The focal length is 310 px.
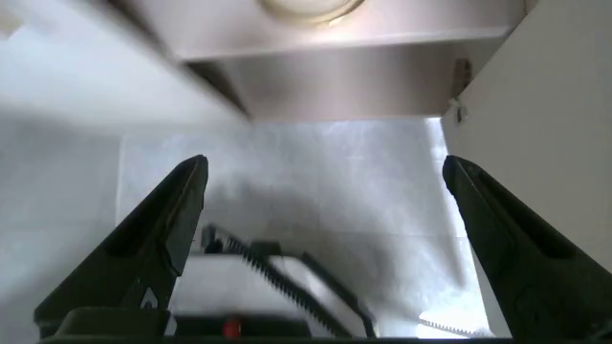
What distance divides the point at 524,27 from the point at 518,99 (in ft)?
0.240

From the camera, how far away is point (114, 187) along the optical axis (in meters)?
0.844

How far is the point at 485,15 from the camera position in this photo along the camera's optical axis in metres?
0.336

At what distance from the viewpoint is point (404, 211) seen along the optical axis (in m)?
0.706

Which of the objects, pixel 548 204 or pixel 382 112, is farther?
pixel 382 112

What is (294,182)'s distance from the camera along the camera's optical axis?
76.9cm

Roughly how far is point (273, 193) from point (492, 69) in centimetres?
52.8

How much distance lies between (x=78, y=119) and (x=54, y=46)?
1.181 ft

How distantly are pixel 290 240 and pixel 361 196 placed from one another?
0.200m

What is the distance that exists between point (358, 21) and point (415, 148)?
427 millimetres

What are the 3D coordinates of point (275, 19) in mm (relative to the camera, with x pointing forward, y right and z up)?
(379, -36, 184)

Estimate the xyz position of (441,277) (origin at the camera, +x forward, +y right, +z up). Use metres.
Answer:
(0.670, 0.292, -0.230)

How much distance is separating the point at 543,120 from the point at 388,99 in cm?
34.0

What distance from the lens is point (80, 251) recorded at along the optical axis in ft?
2.468

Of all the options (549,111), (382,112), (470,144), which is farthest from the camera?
(382,112)

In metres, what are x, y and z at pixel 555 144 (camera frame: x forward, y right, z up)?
(0.290, 0.233, 0.024)

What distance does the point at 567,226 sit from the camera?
0.950ft

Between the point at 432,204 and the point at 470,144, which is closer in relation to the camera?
the point at 470,144

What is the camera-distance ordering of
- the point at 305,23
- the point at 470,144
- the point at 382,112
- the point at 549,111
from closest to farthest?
the point at 549,111 < the point at 305,23 < the point at 470,144 < the point at 382,112

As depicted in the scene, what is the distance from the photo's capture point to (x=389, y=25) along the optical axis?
35.4cm

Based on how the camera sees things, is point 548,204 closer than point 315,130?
Yes

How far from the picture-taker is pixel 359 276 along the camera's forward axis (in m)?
0.709

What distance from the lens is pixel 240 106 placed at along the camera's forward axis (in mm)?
676
